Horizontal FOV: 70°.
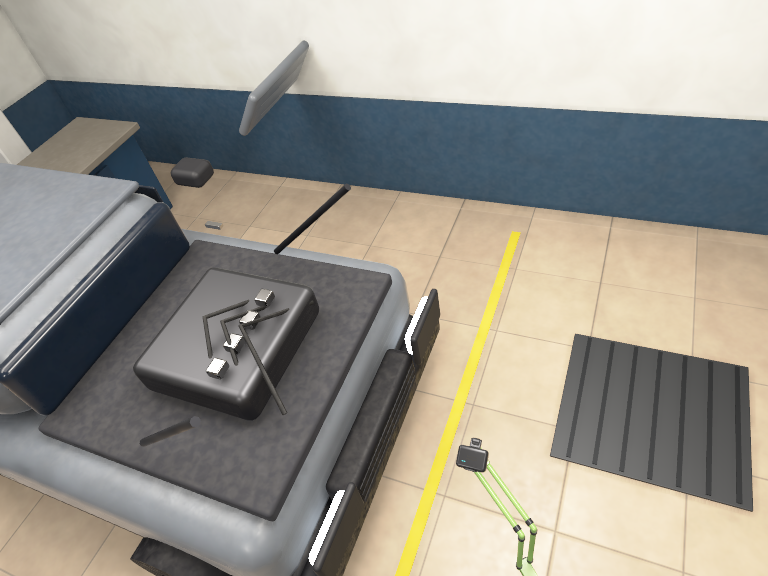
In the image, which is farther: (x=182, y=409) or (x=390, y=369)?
(x=390, y=369)

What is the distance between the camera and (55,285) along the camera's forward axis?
2742 mm

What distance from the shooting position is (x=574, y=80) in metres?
3.688

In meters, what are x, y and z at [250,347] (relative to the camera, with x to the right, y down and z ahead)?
(-0.586, 0.261, 2.415)

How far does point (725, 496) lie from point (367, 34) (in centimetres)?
365.7

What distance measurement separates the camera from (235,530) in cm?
222.1

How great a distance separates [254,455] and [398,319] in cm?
112.4

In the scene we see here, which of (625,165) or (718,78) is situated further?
(625,165)

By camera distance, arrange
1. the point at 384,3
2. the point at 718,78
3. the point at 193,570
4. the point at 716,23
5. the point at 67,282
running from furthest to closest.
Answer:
the point at 384,3 > the point at 718,78 > the point at 716,23 > the point at 67,282 > the point at 193,570

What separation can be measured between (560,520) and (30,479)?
104.81 inches

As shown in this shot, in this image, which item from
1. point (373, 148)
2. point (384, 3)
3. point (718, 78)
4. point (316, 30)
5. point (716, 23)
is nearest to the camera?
point (716, 23)

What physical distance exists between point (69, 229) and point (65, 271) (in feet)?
0.903

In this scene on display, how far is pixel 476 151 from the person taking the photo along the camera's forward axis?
171.97 inches

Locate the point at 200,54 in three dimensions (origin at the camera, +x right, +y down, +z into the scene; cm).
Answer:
(-156.7, -199.4, 469.9)

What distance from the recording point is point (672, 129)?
366.8 centimetres

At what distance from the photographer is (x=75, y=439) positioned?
255.7 cm

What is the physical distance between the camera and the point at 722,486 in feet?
9.416

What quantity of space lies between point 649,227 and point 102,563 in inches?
169.14

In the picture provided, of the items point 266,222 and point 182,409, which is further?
point 266,222

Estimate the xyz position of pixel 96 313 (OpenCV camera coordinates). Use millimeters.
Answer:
(-1464, 130, 2801)

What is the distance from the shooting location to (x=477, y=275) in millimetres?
4153

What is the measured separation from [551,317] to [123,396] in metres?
2.682

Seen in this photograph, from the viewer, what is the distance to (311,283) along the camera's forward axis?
3.004 m
